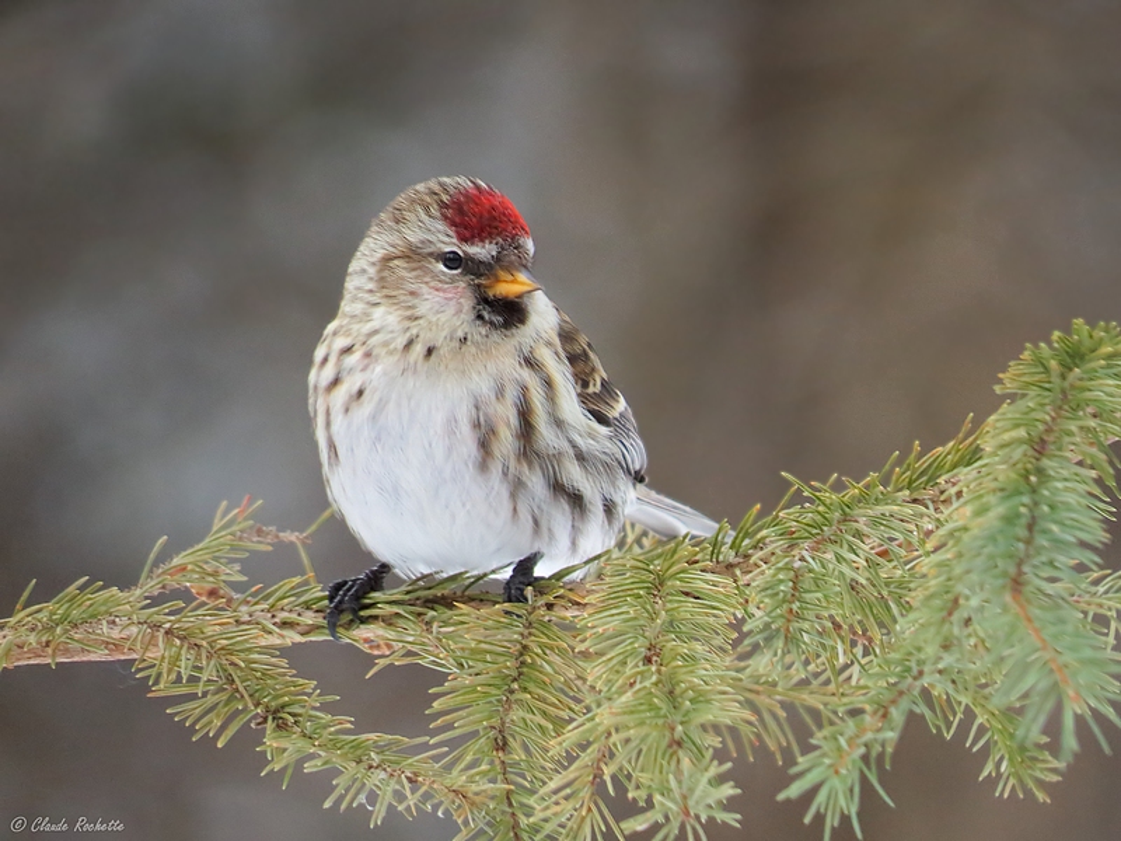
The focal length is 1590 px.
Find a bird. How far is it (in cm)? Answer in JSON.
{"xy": [468, 408], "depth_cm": 28.7}
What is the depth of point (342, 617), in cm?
26.7
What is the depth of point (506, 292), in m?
0.290
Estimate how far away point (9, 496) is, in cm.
41.8
